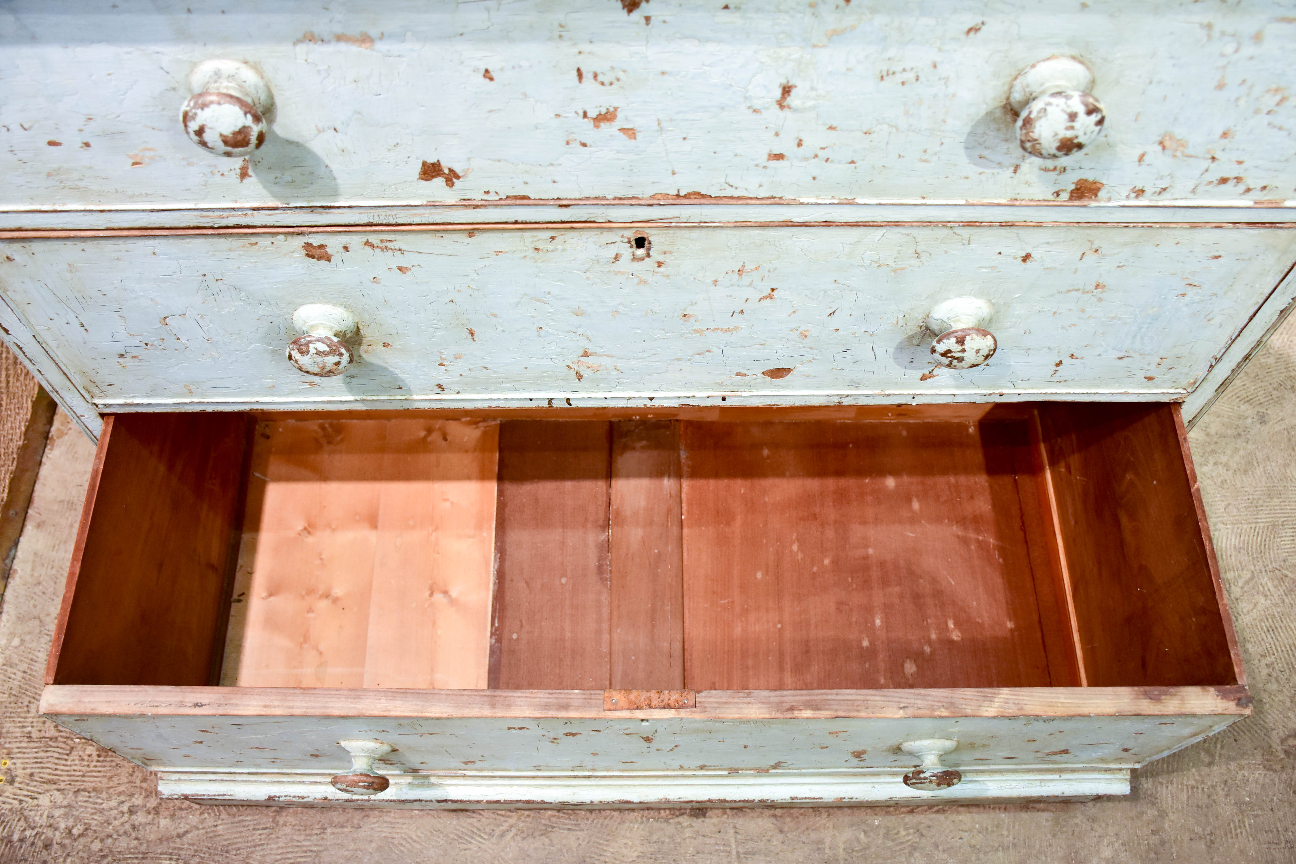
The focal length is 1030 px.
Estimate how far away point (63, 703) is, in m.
0.790
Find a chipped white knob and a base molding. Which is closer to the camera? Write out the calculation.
Chipped white knob: at (1056, 108), depth ≈ 61.9 cm
Base molding: at (633, 789), depth ≈ 101.3 cm
Depths: 61.9 < 101.3
Answer: chipped white knob
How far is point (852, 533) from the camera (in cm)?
109.4
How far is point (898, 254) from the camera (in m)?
0.751
